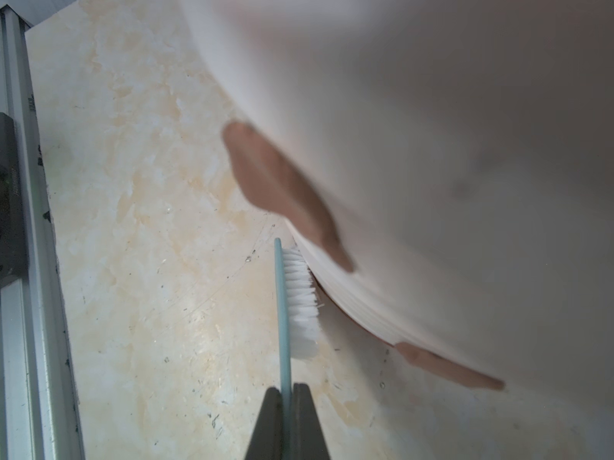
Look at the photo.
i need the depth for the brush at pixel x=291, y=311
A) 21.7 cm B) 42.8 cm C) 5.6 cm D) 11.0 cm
D
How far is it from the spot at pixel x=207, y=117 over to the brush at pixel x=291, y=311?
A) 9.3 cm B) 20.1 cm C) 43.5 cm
B
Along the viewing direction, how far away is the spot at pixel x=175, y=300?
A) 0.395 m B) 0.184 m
B
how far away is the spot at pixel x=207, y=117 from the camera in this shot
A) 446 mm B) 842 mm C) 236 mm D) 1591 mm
C
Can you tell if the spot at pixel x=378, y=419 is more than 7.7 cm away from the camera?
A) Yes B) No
A
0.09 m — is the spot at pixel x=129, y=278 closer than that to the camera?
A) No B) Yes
A
